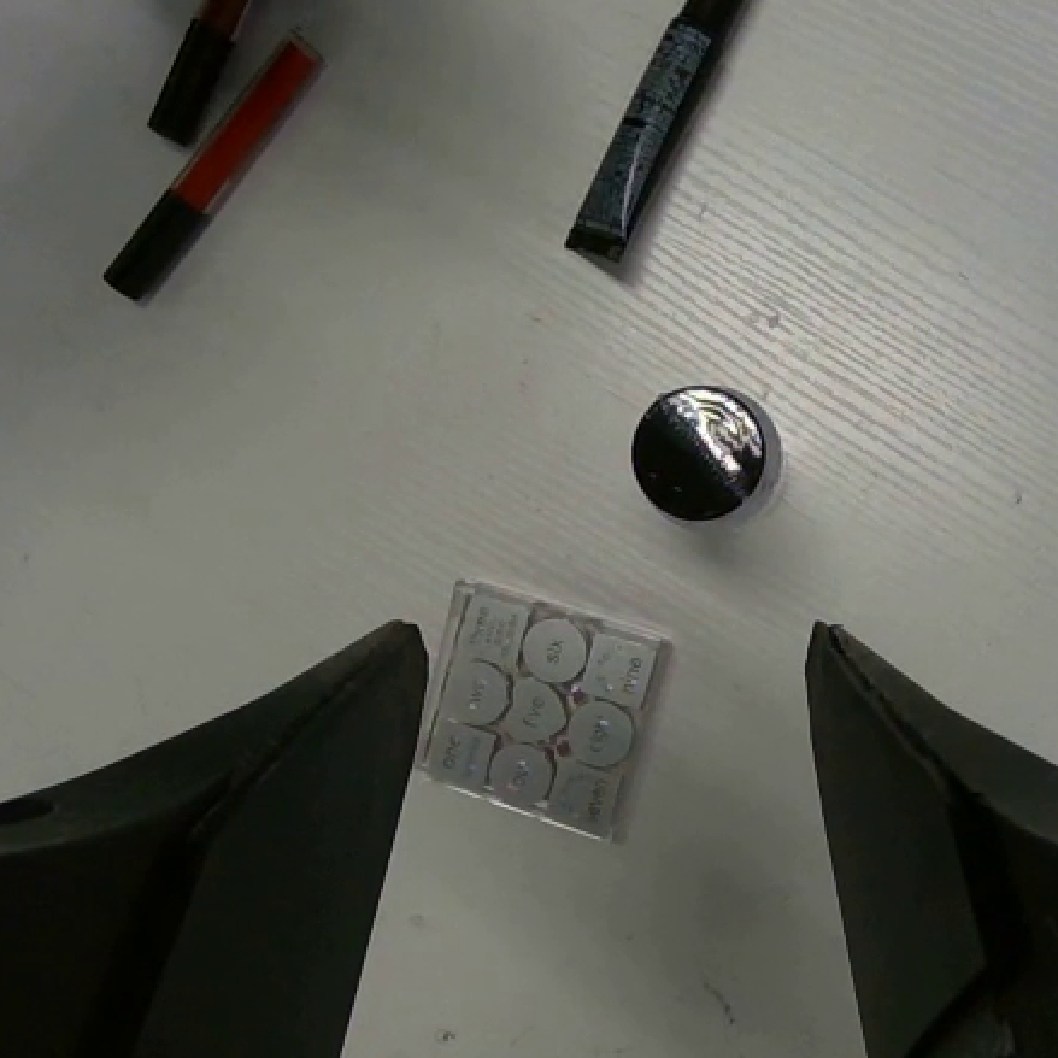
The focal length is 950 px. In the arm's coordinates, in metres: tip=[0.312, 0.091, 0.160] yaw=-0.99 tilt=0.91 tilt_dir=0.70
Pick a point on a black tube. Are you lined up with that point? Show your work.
Black tube: at (678, 75)
Where the gripper would land, going straight down: (706, 604)
Offset right in the image ≈ -0.007 m
Offset up in the image ≈ 0.157 m
Image right, in the arm's axes = (cos(yaw), sin(yaw)) = (cos(-0.99), sin(-0.99)) = (0.549, -0.836)
Image up, in the arm's axes = (-sin(yaw), cos(yaw)) = (0.836, 0.549)
Move = offset right × image right + offset up × image up = -0.007 × (0.549, -0.836) + 0.157 × (0.836, 0.549) = (0.127, 0.092) m
Goal = tip + move = (0.312, 0.091) + (0.127, 0.092) = (0.439, 0.183) m
Distance to move = √(0.127² + 0.092²) = 0.157 m
Lined up (within 0.02 m)? 0.157 ≥ 0.02, so no
